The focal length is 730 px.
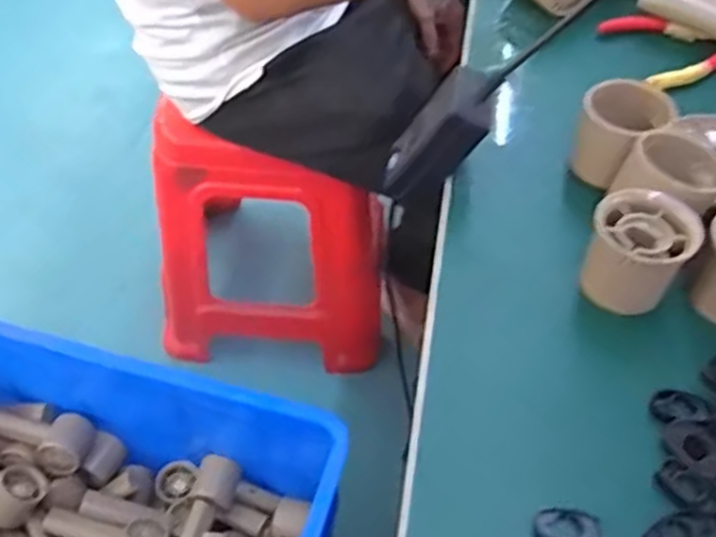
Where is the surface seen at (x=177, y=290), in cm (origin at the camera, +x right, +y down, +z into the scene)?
(-27.1, 3.3, 108.8)

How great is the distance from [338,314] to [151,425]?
314mm

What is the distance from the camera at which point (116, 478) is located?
93.6 cm

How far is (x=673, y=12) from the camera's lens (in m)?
0.606

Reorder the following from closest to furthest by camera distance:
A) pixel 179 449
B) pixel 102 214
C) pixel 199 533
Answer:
pixel 199 533, pixel 179 449, pixel 102 214

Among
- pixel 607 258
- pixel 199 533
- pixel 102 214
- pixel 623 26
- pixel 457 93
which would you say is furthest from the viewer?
pixel 102 214

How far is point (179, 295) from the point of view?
110.4 cm

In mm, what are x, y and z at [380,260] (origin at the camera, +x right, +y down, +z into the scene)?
(31, -10, 1025)

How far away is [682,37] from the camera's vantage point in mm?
623

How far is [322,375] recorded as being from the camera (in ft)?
3.994

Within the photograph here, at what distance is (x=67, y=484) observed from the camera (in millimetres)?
928

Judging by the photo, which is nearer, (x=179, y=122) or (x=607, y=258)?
(x=607, y=258)

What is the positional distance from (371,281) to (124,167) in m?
0.740

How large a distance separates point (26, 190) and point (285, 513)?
0.950 meters

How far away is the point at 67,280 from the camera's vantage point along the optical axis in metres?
1.394

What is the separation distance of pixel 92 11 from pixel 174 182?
1.291 metres

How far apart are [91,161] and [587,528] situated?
139.7 centimetres

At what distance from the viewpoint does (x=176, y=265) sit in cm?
105.4

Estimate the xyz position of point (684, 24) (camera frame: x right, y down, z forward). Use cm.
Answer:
(26.5, -19.8, 60.5)

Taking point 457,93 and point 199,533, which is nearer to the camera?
point 457,93

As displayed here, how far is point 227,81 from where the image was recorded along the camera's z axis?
82.7 cm

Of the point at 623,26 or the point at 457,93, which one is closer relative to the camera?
the point at 457,93

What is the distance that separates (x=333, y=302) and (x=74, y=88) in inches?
36.05
